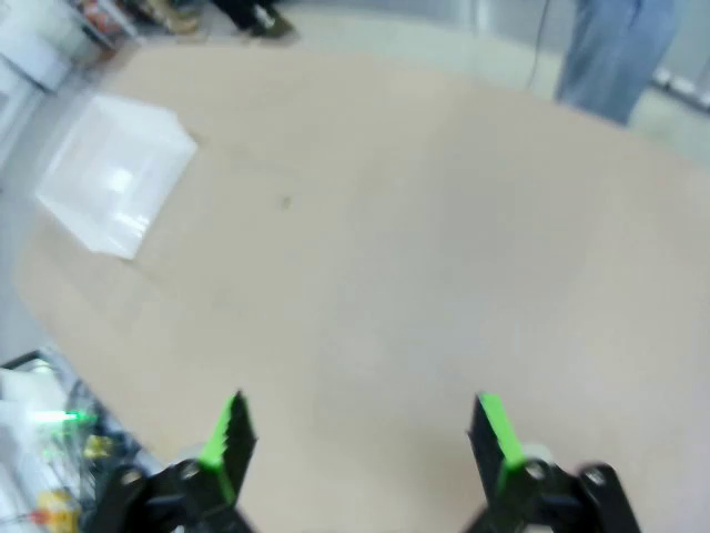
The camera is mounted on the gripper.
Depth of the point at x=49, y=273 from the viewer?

57.4 centimeters

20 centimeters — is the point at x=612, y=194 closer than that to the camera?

No

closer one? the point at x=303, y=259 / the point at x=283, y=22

The point at x=303, y=259

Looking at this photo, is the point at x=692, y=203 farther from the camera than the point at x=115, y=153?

No

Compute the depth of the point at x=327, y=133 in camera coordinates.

47.8 centimeters

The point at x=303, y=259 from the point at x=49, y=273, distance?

51.6 centimeters

